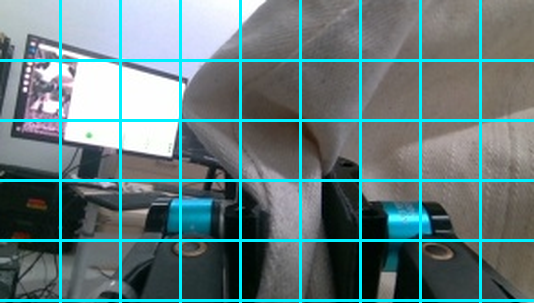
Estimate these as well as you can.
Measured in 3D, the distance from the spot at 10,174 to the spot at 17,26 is 3.1 feet.
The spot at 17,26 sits 8.0 feet from the camera.
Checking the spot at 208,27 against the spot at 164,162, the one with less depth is the spot at 164,162.
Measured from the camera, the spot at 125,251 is 5.4 feet away.
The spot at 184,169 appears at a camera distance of 8.2 feet.
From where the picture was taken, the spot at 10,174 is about 7.4 feet away.
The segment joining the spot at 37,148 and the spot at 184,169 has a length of 3.4 feet.
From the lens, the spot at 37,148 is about 8.5 feet away.
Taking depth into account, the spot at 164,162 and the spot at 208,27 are 3.8 feet apart.
